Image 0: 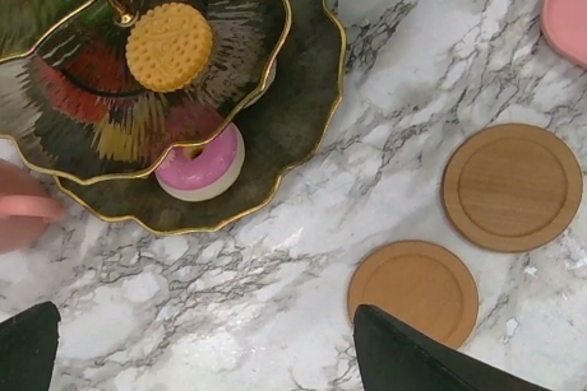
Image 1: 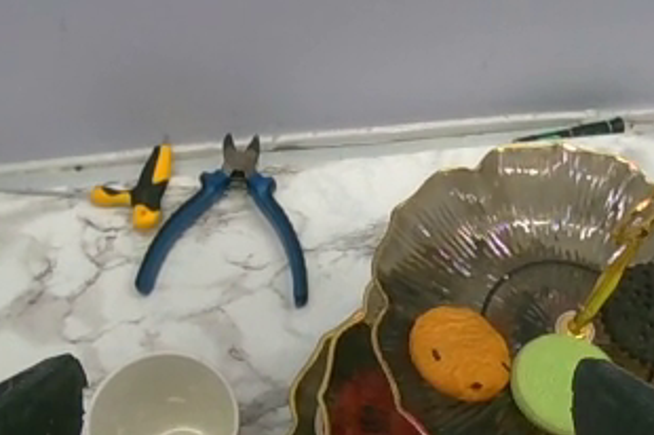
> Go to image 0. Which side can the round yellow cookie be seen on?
left
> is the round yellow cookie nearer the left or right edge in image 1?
right
